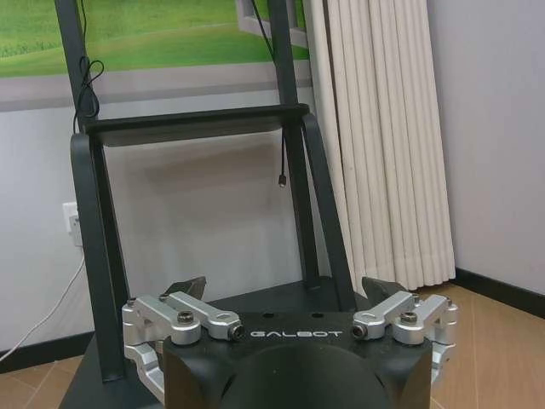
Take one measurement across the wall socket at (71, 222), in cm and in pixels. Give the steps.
Actual span: about 12.0 cm
Edges: (69, 202), (75, 245)
Apparent span = sqrt((75 - 69)^2 + (245 - 202)^2) = 43 px
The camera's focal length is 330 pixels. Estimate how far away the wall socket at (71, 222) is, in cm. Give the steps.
Distance from the camera = focal length * actual span / apparent span = 330 * 12.0 / 43 = 92.1 cm
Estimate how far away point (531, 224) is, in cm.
83.0
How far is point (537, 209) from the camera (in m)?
0.81
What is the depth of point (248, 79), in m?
1.00
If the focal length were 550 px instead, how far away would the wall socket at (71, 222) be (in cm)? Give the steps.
Distance from the camera = focal length * actual span / apparent span = 550 * 12.0 / 43 = 153.5 cm
